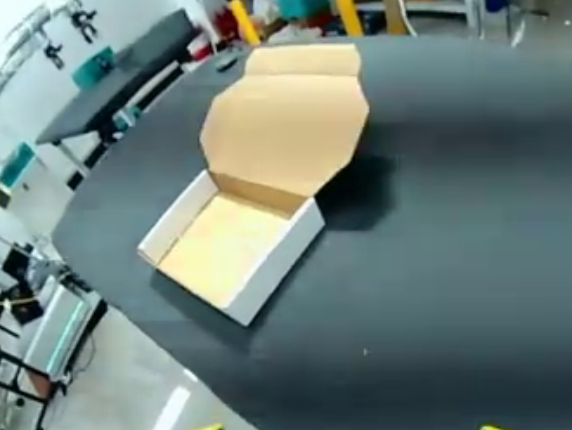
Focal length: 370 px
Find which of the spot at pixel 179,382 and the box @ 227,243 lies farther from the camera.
spot at pixel 179,382
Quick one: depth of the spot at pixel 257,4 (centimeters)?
326.0
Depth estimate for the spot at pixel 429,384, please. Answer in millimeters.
249
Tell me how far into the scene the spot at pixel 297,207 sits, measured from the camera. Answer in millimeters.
409
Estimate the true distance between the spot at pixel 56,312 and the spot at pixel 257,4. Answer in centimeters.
321.3
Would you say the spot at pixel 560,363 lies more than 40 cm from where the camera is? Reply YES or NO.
NO
